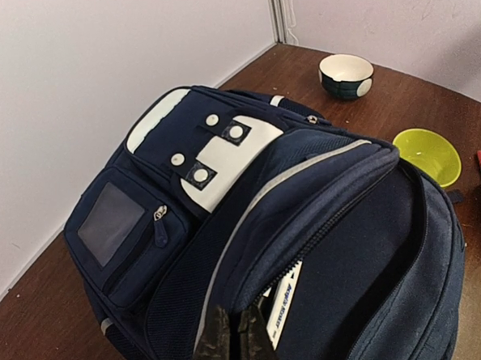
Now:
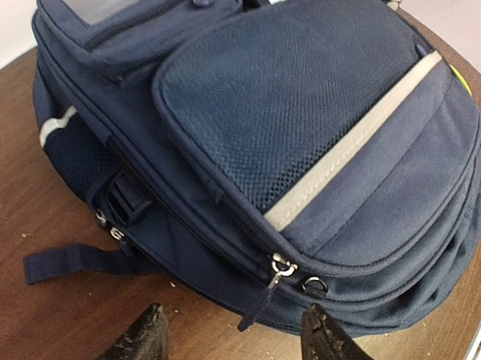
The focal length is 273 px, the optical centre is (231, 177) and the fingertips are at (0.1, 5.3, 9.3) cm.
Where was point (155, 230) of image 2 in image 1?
out of view
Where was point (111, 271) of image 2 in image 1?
out of view
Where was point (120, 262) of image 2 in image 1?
out of view
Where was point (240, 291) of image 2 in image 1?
out of view
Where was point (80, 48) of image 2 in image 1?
[101, 293]
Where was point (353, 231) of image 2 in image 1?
out of view
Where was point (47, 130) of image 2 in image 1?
[105, 326]
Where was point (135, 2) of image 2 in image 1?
[122, 241]
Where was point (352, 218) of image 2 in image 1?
out of view
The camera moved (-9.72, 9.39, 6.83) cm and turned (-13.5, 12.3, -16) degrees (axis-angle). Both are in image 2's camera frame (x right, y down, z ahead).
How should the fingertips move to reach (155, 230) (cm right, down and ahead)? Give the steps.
Match in image 1: out of view, so can't triangulate
Depth by eye ≈ 16.9 cm
Right of the camera ≈ -5.0 cm
Down from the camera ≈ 3.4 cm
Offset = (right, down, depth) - fingertips = (-5.0, 3.4, 16.9) - (0.1, 5.3, 9.3) = (-5.1, -1.9, 7.6) cm
Between the fingers? no
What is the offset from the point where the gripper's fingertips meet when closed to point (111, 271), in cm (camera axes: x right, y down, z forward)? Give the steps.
Match in image 1: out of view, so can't triangulate
Depth by eye ≈ 19.1 cm
Right of the camera ≈ -9.4 cm
Down from the camera ≈ 7.3 cm
Offset = (right, down, depth) - fingertips = (-9.4, 7.3, 19.1) - (0.1, 5.3, 9.3) = (-9.5, 2.0, 9.8) cm
Between the fingers? no
